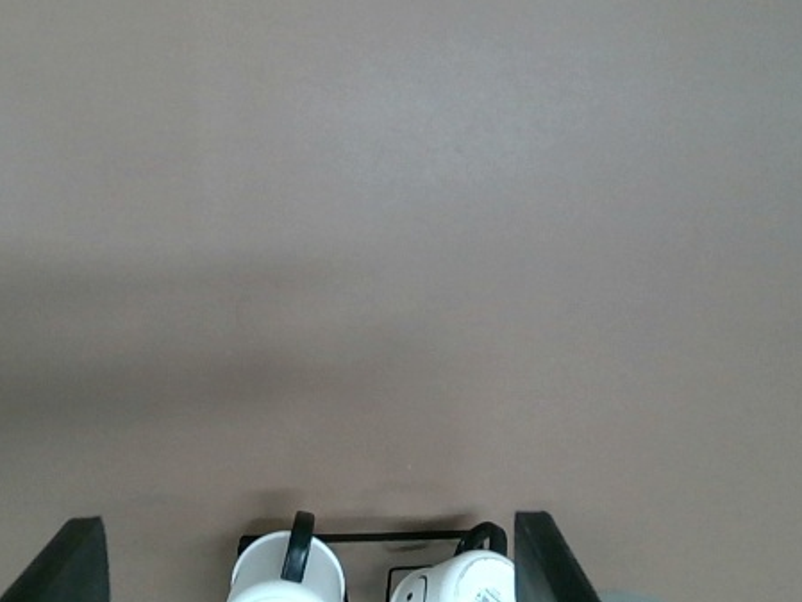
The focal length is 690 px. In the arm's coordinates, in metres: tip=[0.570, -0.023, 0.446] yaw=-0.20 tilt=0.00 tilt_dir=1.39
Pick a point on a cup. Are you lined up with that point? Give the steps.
Cup: pixel (288, 583)
Going straight down, the gripper lands at: (341, 285)
Gap right in the image ≈ -0.039 m
Gap up in the image ≈ -0.201 m
Image right, in the arm's axes = (cos(yaw), sin(yaw)) = (cos(-0.20), sin(-0.20)) = (0.980, -0.199)
Image up, in the arm's axes = (-sin(yaw), cos(yaw)) = (0.199, 0.980)
Move = gap right × image right + gap up × image up = -0.039 × (0.980, -0.199) + (-0.201) × (0.199, 0.980) = (-0.078, -0.189) m
New position = tip + move = (0.570, -0.023) + (-0.078, -0.189) = (0.492, -0.212) m
Distance to move = √((-0.078)² + (-0.189)²) = 0.204 m
Lined up (within 0.02 m)? 0.204 ≥ 0.02, so no
